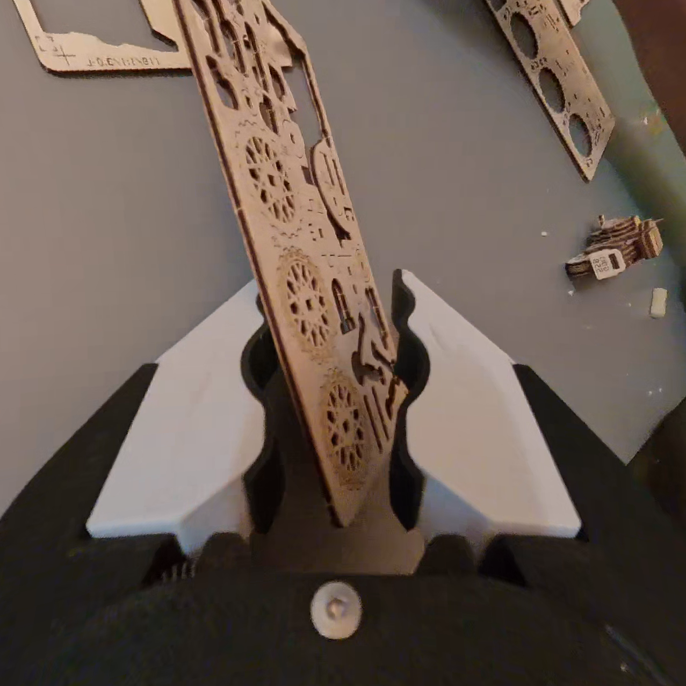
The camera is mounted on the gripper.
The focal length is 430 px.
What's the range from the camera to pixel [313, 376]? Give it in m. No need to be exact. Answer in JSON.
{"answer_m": 0.11}
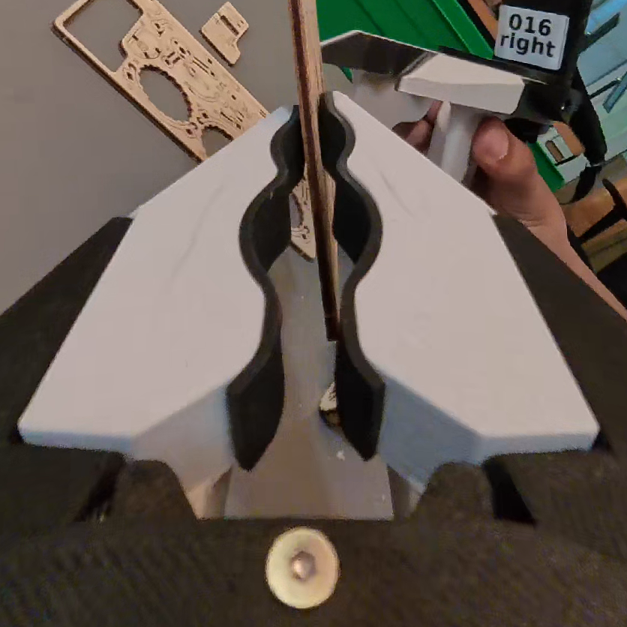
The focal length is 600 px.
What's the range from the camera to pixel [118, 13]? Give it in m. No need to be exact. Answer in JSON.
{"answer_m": 0.27}
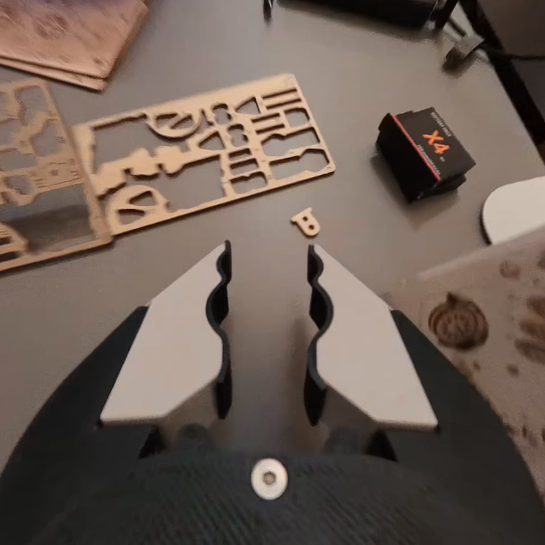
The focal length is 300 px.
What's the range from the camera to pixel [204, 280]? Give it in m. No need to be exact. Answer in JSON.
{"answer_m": 0.10}
